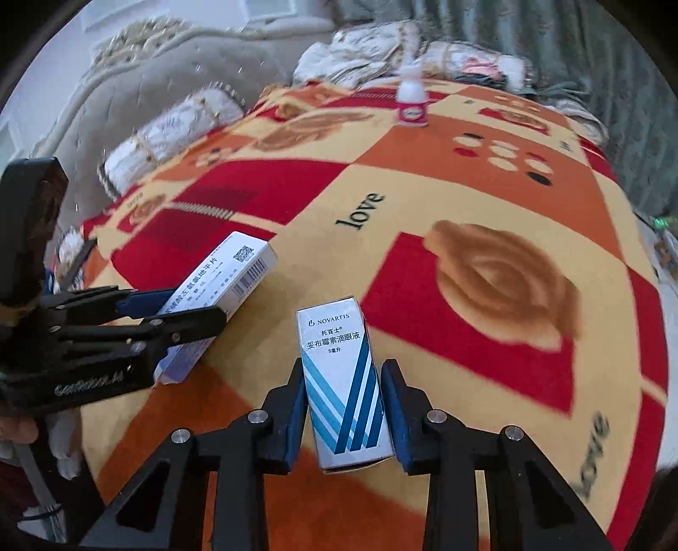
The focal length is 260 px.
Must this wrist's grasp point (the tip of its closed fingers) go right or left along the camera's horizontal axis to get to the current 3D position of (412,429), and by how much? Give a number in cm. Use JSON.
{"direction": "right", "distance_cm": 2.0}

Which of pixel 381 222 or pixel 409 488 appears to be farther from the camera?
pixel 381 222

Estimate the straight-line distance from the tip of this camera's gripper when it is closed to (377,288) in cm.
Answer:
6.7

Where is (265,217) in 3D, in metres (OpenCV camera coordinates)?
(-0.075, -0.082, 0.240)

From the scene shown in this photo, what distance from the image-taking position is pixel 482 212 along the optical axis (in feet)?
0.655

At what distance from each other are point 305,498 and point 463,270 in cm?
17.3

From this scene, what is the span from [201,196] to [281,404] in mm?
335

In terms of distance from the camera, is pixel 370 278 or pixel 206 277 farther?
pixel 370 278

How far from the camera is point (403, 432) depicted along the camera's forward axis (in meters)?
0.071

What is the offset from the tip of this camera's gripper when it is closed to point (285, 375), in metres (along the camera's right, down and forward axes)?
(-0.034, 0.007, 0.019)

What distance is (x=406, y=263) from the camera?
18.0cm

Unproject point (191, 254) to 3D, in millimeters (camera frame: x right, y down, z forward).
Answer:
(-150, -47, 229)

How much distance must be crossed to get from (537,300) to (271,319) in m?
0.187

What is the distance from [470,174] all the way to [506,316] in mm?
176

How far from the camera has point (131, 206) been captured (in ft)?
1.574

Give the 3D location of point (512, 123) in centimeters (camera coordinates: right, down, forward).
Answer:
(33.1, -34.4, 33.6)

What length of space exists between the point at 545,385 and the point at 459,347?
62mm

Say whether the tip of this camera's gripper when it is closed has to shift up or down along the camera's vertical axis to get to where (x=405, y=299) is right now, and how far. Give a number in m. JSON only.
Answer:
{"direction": "up", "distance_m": 0.038}

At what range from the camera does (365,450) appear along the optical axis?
7.7 centimetres

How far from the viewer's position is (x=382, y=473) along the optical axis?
0.358ft

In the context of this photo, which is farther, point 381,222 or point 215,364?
point 381,222

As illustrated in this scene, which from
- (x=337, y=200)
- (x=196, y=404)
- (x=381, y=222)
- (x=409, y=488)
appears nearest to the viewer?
(x=409, y=488)

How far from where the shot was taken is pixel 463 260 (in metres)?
0.174

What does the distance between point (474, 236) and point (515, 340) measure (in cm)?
9.1

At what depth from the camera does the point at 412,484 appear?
0.103 m

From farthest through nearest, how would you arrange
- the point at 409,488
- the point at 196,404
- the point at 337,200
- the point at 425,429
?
the point at 337,200 > the point at 196,404 > the point at 409,488 > the point at 425,429

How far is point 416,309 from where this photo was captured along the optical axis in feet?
0.521
